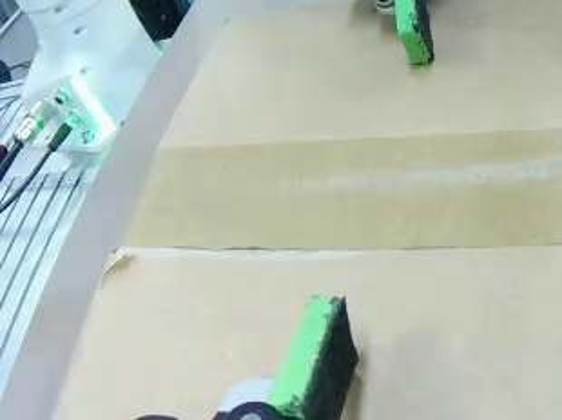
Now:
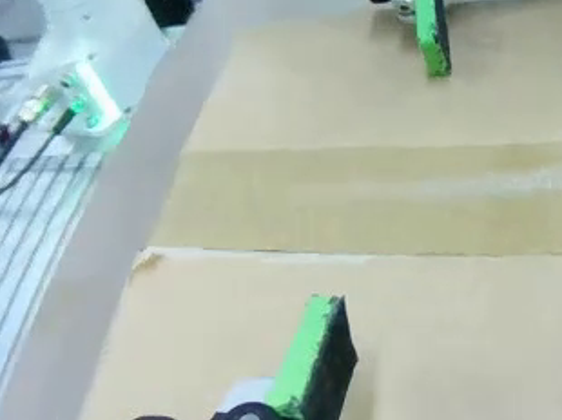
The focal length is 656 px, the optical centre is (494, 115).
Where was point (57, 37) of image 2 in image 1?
[49, 53]
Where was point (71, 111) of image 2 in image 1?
[66, 127]
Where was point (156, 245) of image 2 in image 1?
[129, 245]
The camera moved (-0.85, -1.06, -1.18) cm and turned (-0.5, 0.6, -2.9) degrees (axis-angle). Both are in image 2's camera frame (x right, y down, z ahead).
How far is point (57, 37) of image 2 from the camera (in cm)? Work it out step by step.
In image 1: (49, 53)
Lens distortion: too large to triangulate
Estimated depth ≈ 58.0 cm
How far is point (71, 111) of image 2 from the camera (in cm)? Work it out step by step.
In image 1: (66, 127)
Lens distortion: too large to triangulate
Estimated depth ≈ 60.0 cm
